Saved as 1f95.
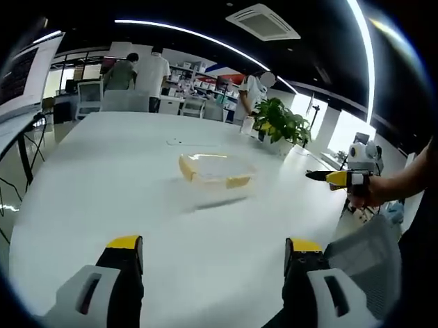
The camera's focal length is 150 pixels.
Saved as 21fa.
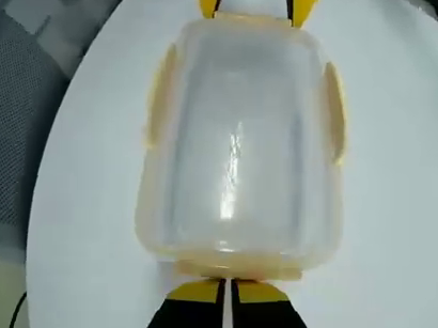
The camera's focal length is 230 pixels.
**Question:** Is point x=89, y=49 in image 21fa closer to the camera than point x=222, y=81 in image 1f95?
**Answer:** yep

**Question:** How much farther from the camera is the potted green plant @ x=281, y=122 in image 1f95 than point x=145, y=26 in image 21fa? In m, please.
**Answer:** 0.515 meters

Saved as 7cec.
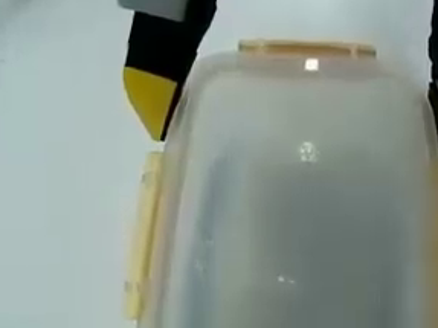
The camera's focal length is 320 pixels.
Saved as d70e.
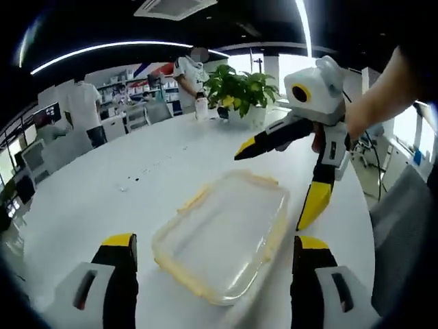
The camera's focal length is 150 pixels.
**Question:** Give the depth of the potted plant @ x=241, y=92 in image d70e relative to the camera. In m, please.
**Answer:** 0.590 meters

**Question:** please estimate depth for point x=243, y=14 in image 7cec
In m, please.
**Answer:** 0.262 meters

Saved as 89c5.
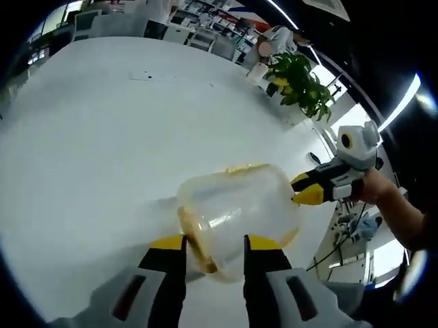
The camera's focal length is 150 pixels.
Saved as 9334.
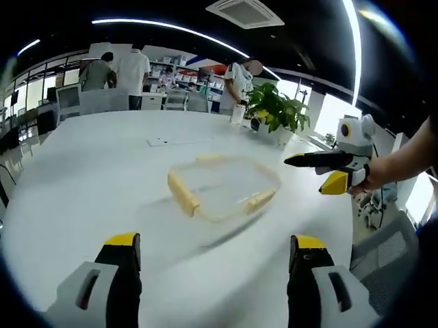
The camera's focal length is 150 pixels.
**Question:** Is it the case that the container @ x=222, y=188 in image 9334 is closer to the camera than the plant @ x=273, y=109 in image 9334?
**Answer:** yep

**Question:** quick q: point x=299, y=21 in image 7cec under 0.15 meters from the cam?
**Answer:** nope

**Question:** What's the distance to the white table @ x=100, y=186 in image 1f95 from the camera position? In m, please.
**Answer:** 0.234 meters

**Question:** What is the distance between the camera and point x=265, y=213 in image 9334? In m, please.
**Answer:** 0.265 meters

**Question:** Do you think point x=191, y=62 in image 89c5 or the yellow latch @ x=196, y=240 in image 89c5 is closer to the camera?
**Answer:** the yellow latch @ x=196, y=240 in image 89c5

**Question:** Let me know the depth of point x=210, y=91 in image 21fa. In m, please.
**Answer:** 0.204 meters

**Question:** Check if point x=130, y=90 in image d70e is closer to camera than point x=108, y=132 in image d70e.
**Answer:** nope

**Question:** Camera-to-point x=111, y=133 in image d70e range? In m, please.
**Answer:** 2.153 meters

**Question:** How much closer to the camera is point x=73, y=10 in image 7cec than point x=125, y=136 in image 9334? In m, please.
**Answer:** 0.070 meters

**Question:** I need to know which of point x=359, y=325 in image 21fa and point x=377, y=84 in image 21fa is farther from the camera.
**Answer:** point x=377, y=84 in image 21fa

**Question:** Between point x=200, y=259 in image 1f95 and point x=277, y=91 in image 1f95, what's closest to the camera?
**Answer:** point x=200, y=259 in image 1f95

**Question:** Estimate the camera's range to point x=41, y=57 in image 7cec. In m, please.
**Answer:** 0.318 meters

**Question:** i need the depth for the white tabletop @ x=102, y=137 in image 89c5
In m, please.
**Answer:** 0.170 meters

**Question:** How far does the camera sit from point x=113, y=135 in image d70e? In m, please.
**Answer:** 2.200 meters

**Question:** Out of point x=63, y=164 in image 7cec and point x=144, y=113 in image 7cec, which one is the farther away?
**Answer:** point x=63, y=164 in image 7cec

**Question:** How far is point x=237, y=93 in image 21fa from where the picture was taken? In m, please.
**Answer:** 0.202 meters

